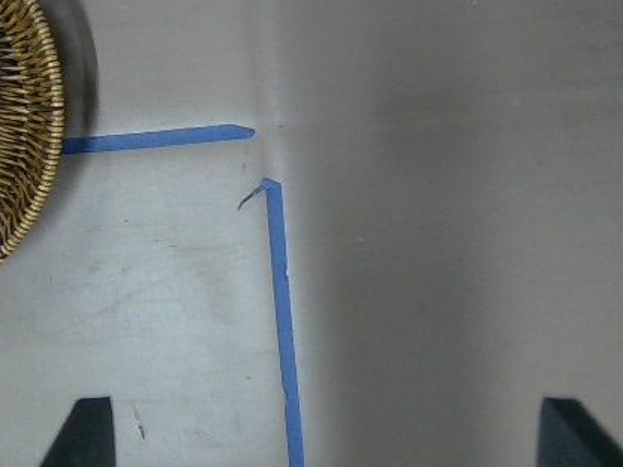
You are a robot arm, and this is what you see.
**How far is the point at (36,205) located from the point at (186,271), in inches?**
Around 4.0 inches, point to point.

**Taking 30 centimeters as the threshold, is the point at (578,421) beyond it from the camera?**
No

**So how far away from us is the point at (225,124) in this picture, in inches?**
16.8 inches.

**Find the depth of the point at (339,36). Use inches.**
Its depth is about 16.3 inches.

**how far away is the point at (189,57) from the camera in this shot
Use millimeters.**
It's 417 millimeters away.

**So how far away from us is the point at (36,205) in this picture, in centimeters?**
Somewhere near 40.6 centimeters.

